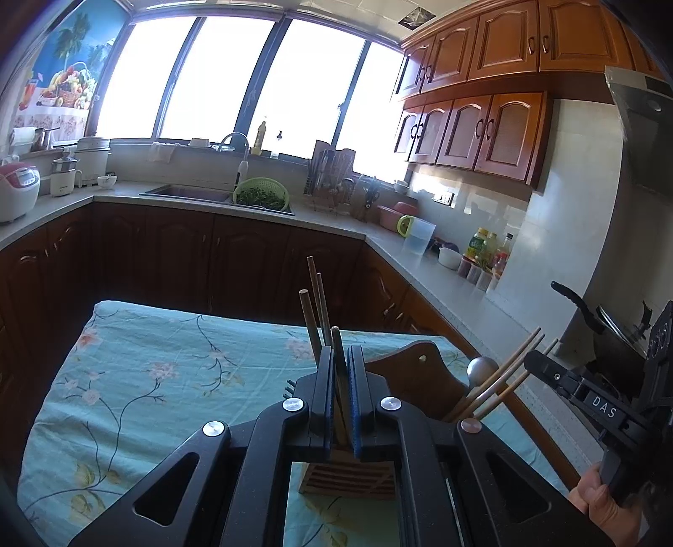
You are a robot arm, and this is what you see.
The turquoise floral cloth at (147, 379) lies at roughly 283 millimetres from the camera.
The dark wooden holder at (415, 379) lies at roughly 224 millimetres from the camera.
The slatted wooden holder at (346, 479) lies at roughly 201 millimetres from the camera.
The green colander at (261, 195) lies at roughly 1442 millimetres from the camera.
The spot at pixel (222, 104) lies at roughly 1453 millimetres from the camera.
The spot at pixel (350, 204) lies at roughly 1833 millimetres from the camera.
